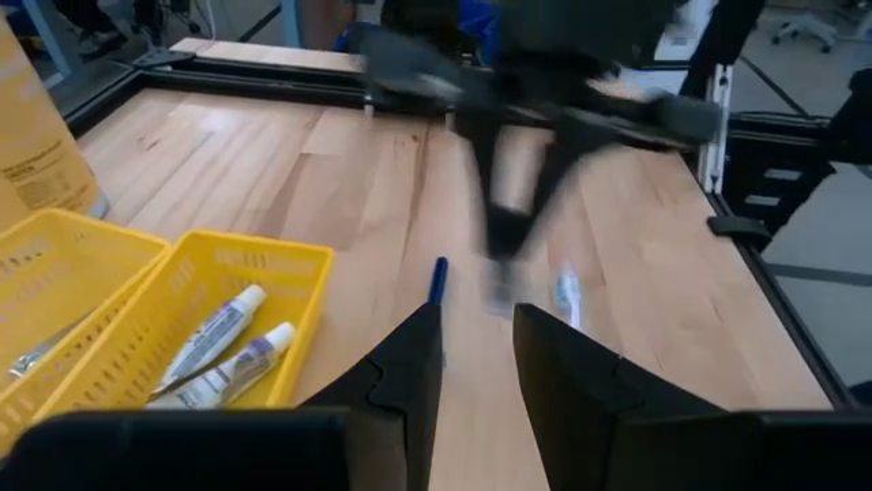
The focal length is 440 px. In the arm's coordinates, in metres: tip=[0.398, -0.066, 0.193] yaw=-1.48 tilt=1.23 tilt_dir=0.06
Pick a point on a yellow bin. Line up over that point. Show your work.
Yellow bin: pixel (215, 261)
Going straight down, the gripper lands: below the image
Gap right in the image ~ -0.167 m
Gap up in the image ~ 0.177 m
Image right, in the arm's axes = (cos(yaw), sin(yaw)) = (cos(-1.48), sin(-1.48)) = (0.091, -0.996)
Image up, in the arm's axes = (-sin(yaw), cos(yaw)) = (0.996, 0.091)
Move = gap right * image right + gap up * image up = -0.167 * (0.091, -0.996) + 0.177 * (0.996, 0.091) = (0.161, 0.182) m
Target = tip + move = (0.398, -0.066) + (0.161, 0.182) = (0.559, 0.116) m
Distance to move = sqrt(0.161**2 + 0.182**2) = 0.243 m
Lined up to begin with (within 0.02 m)? 0.243 >= 0.02, so no
